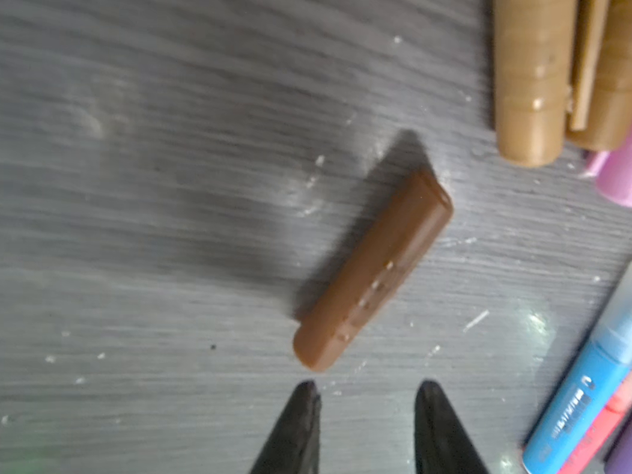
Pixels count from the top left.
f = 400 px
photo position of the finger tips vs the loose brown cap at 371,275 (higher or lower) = lower
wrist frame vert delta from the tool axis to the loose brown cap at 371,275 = 3 centimetres up
